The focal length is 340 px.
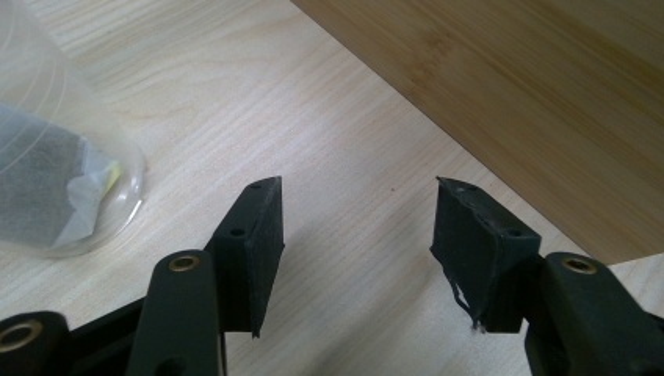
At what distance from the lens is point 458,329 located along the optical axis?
0.104m

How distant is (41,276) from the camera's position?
0.108 meters

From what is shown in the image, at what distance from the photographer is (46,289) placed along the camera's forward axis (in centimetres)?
10.6

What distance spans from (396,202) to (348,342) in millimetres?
49

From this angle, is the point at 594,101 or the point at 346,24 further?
the point at 346,24

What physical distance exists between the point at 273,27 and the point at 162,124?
0.067 meters

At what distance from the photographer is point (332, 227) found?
11.6cm

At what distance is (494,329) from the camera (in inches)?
2.97

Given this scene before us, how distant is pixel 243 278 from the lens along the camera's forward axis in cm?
7.0

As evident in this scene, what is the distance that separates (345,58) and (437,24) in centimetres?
5.1

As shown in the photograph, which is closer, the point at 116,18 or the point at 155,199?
the point at 155,199

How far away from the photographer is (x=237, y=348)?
3.95 inches

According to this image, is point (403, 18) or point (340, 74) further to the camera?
point (340, 74)

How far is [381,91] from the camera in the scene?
0.140 m

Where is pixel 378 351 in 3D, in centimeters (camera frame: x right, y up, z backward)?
(1.4, -4.9, -10.1)

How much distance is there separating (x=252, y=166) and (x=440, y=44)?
0.077 metres

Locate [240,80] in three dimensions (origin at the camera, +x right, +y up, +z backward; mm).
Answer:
(-38, 45, -141)

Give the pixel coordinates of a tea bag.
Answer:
[43, 188]
